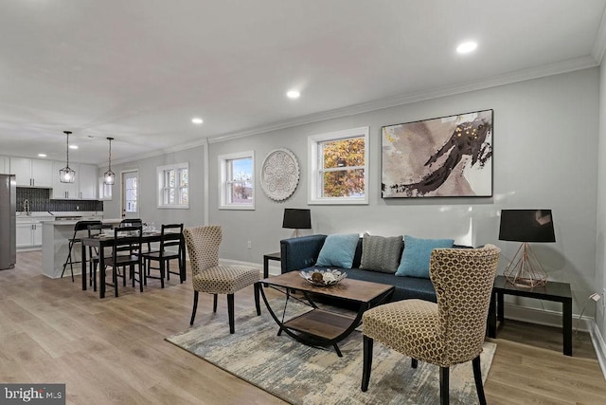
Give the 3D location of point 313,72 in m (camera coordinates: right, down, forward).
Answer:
(0.11, -1.33, 3.24)

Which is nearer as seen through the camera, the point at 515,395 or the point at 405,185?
the point at 515,395

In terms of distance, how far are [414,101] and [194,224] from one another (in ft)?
16.0

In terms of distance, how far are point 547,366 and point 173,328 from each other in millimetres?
3154

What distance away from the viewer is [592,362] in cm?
238

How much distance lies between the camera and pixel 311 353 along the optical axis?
2539mm

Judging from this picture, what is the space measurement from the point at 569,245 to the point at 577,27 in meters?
1.88

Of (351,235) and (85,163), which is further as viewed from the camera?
(85,163)

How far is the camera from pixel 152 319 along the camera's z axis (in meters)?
3.32

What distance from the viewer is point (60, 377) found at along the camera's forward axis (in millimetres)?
2197

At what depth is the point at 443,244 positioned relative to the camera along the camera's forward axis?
332 centimetres

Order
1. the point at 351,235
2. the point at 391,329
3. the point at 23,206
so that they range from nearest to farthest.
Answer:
the point at 391,329 → the point at 351,235 → the point at 23,206

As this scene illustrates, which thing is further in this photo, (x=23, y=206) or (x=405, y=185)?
(x=23, y=206)

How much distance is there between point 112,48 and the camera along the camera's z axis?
271 centimetres

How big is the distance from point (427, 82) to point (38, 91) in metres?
4.46

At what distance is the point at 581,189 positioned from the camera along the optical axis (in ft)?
9.71

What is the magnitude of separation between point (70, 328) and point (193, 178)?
399cm

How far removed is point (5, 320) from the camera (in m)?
3.26

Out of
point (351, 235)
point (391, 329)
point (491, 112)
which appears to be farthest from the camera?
point (351, 235)

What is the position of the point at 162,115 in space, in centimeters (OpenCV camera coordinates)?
(-211, -131, 474)

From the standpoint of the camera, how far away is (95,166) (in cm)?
978

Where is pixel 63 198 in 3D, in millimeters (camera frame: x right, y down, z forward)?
(-6915, -110, 9117)

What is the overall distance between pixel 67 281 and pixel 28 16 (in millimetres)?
4190
